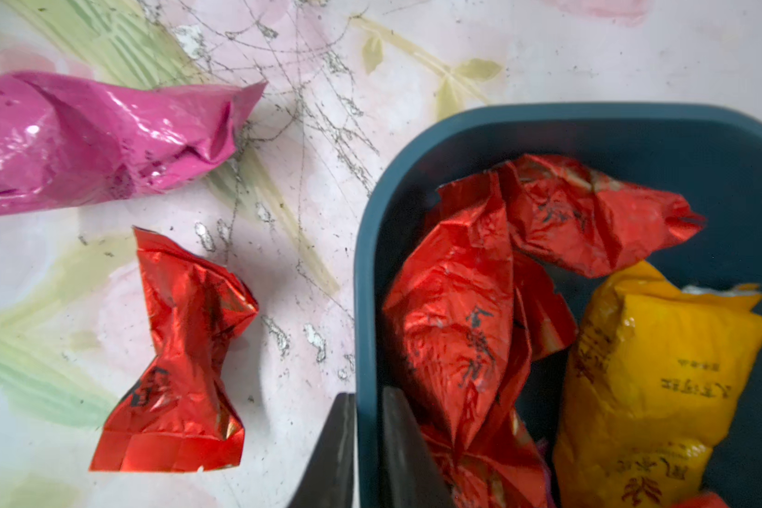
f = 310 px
[request] What direction, left or right, puts the gripper in line with the outermost red packet near (174,428)?
[reply] left
[request] how much further does the gripper need to advance to be level with the outermost red packet near (174,428)
Say it as you would aloud.
[reply] sixteen millimetres
[request] I want to point straight at the outermost red packet near (174,428). In my camera view, up or down?
[reply] down
